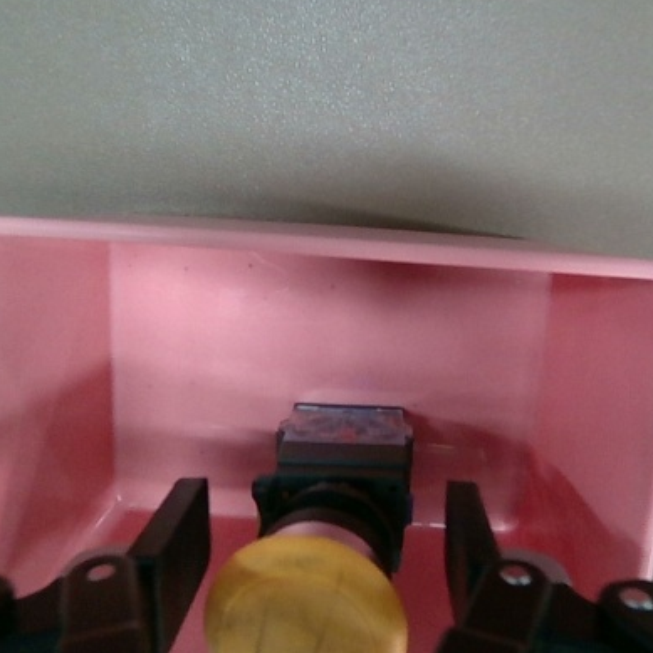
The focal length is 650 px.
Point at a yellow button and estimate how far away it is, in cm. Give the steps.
Location: (299, 605)
Endpoints: (207, 607), (400, 607)
Size in pixels = 400 - 207 = 193 px
Physical size ≈ 3.6 cm
Depth = focal length * physical size / size in pixels = 650 * 3.6 / 193 = 12.1 cm
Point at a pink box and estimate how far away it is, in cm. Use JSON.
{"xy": [106, 360], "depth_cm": 18.6}
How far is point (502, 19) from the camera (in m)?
0.174
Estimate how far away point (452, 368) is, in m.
0.192
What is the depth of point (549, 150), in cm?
18.1
